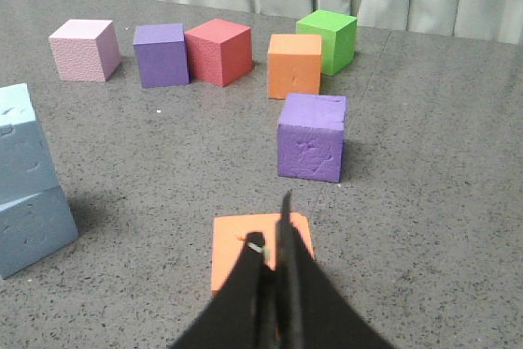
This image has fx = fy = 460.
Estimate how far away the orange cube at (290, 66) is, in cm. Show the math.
True size ~ 6.0 cm
Opposite edges: (268, 66), (320, 66)
Apparent size = 320 - 268 = 52 px
Distance = focal length * true size / apparent size = 460 * 6.0 / 52 = 53.1 cm
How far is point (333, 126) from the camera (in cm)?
40.0
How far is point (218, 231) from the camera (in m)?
0.301
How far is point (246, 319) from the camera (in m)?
0.075
